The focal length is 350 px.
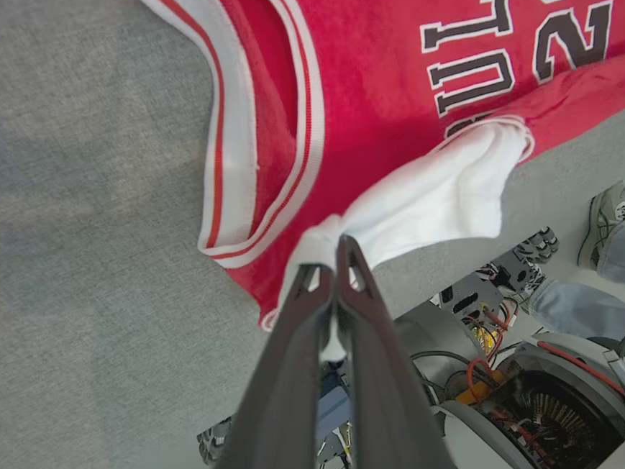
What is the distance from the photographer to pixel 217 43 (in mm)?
139

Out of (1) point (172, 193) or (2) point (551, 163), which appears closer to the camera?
(1) point (172, 193)

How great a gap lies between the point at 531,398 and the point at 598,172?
0.248 metres

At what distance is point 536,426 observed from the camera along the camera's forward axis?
36.2cm

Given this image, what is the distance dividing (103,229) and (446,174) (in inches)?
5.81

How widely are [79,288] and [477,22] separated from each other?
0.786 feet

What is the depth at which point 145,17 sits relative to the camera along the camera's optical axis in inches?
5.11

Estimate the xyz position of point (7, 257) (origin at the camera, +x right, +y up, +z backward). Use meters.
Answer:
(-0.125, -0.009, -0.143)

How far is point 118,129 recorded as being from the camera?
141 mm

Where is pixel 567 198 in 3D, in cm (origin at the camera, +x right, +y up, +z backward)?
(22.7, 3.2, -30.1)

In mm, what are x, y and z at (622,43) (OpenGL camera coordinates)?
(222, 137, -233)

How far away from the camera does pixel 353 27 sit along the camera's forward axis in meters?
0.156

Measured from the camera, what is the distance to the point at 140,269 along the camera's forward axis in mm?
167

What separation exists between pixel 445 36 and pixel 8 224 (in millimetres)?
218

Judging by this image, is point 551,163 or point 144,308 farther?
point 551,163

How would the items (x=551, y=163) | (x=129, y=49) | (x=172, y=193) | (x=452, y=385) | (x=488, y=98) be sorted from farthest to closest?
(x=452, y=385) > (x=551, y=163) > (x=488, y=98) > (x=172, y=193) > (x=129, y=49)

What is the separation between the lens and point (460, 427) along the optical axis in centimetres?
32.0

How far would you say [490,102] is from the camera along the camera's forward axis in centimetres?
20.3

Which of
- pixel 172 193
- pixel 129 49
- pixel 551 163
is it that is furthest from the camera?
pixel 551 163

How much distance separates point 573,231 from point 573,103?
99.7 centimetres

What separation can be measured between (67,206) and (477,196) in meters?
0.169

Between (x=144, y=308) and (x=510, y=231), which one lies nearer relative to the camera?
(x=144, y=308)

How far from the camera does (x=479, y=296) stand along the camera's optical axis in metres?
0.703
